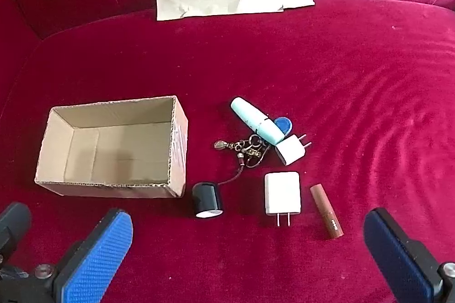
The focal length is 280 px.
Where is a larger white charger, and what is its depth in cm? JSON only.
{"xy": [281, 192], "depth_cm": 32.8}
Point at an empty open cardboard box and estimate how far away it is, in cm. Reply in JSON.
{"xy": [113, 147], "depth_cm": 38.3}
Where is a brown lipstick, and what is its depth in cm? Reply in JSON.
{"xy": [326, 209], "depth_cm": 32.5}
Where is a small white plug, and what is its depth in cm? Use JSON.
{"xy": [291, 149], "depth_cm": 35.0}
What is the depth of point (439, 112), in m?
0.39
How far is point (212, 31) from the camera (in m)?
0.47
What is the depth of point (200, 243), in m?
0.33
